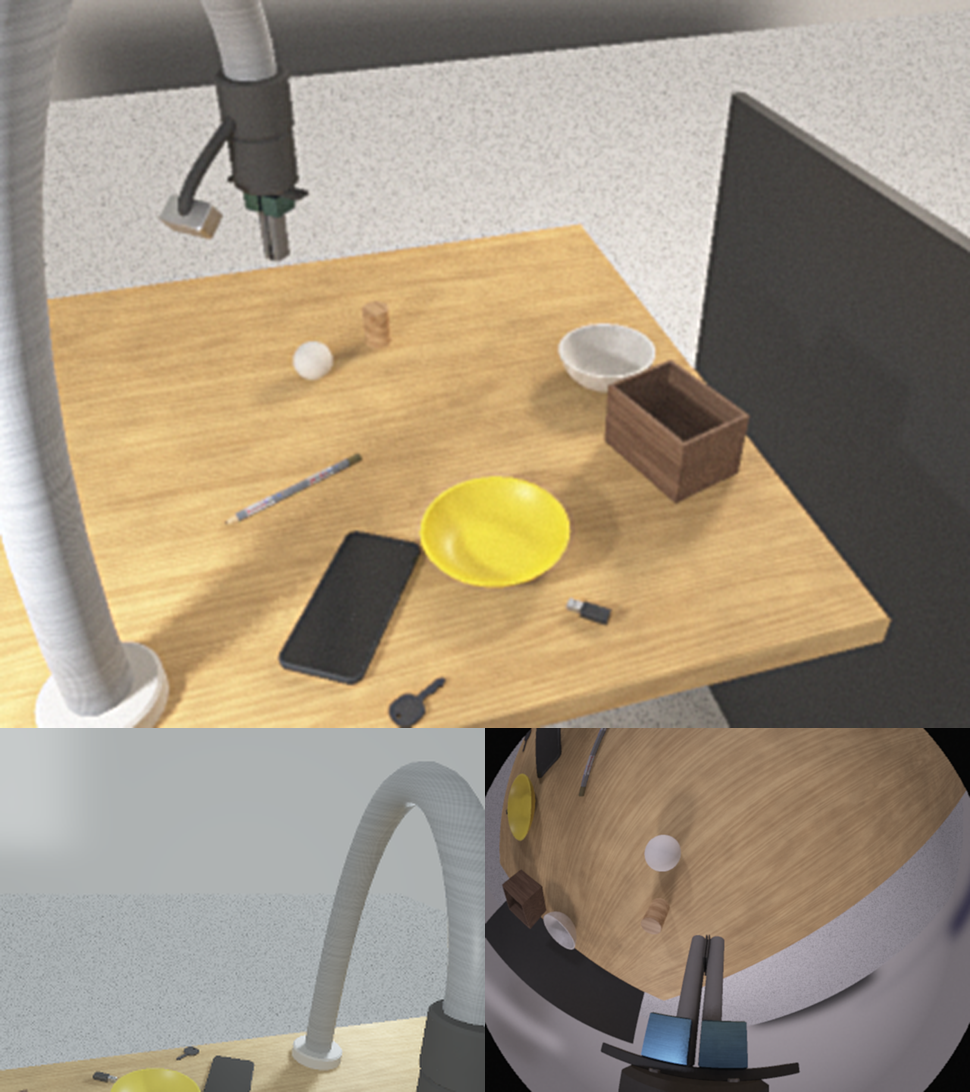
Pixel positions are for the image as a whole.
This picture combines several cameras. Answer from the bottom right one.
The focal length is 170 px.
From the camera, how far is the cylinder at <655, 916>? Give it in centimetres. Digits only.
20.4

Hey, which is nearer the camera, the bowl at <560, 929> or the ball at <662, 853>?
ball

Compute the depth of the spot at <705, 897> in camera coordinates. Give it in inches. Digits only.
9.4

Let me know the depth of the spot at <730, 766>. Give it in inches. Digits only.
5.3

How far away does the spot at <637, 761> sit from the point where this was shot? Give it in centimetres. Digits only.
11.8

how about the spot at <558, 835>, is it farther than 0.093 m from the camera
yes

